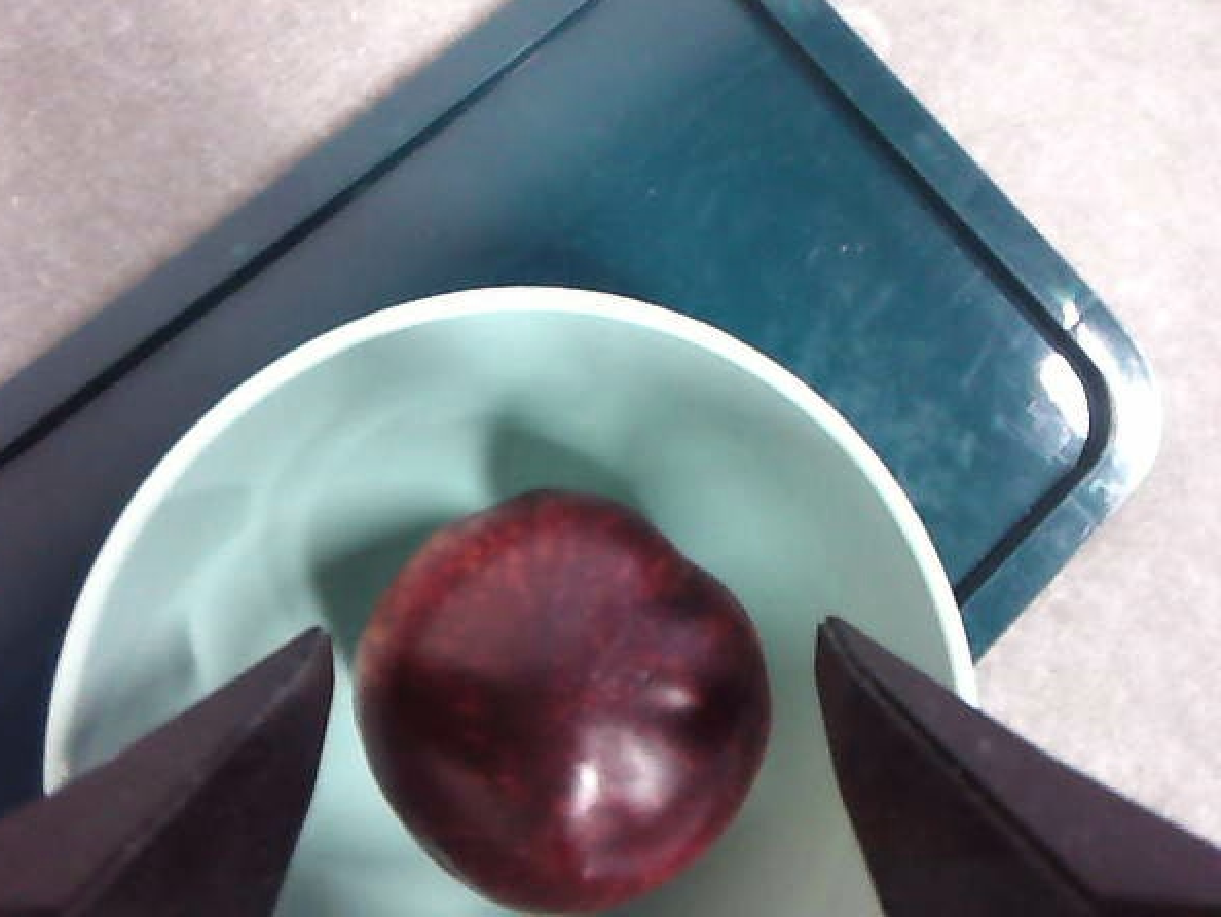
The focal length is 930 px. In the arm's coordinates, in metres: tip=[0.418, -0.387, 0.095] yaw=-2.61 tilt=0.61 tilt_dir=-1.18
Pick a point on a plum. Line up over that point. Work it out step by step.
Plum: pixel (564, 704)
Where the gripper would land: (586, 649)
Offset right in the picture ~ -0.004 m
Offset up in the picture ~ -0.007 m
Picture right, in the arm's axes = (cos(yaw), sin(yaw)) = (cos(-2.61), sin(-2.61)) = (-0.862, -0.507)
Picture up, in the arm's axes = (-sin(yaw), cos(yaw)) = (0.507, -0.862)
Move = offset right * picture right + offset up * picture up = -0.004 * (-0.862, -0.507) + (-0.007) * (0.507, -0.862) = (0.000, 0.008) m
Target = tip + move = (0.418, -0.387) + (0.000, 0.008) = (0.418, -0.379) m
Length of the move = sqrt(0.000**2 + 0.008**2) = 0.008 m
Lined up already (within 0.02 m)? 0.008 < 0.02, so yes
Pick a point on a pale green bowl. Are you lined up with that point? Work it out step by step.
Pale green bowl: pixel (525, 373)
Where the gripper would land: (586, 649)
Offset right in the picture ~ -0.008 m
Offset up in the picture ~ 0.044 m
Picture right, in the arm's axes = (cos(yaw), sin(yaw)) = (cos(-2.61), sin(-2.61)) = (-0.862, -0.507)
Picture up, in the arm's axes = (-sin(yaw), cos(yaw)) = (0.507, -0.862)
Move = offset right * picture right + offset up * picture up = -0.008 * (-0.862, -0.507) + 0.044 * (0.507, -0.862) = (0.029, -0.034) m
Target = tip + move = (0.418, -0.387) + (0.029, -0.034) = (0.447, -0.421) m
Length of the move = sqrt(0.029**2 + (-0.034)**2) = 0.045 m
Lined up (within 0.02 m)? 0.045 >= 0.02, so no
